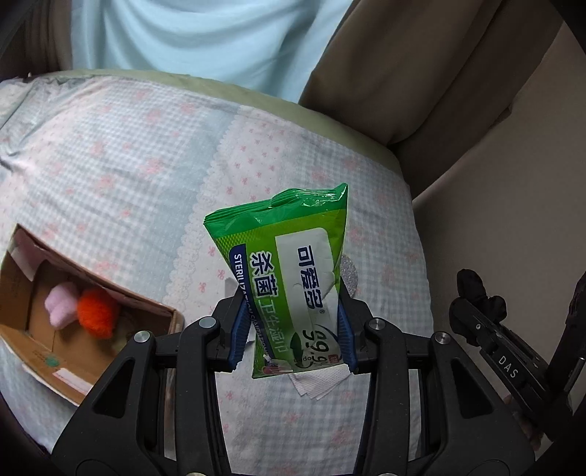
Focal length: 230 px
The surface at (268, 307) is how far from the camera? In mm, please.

96 millimetres

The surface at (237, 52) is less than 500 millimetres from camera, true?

nope

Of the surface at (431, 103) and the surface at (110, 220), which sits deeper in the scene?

the surface at (431, 103)

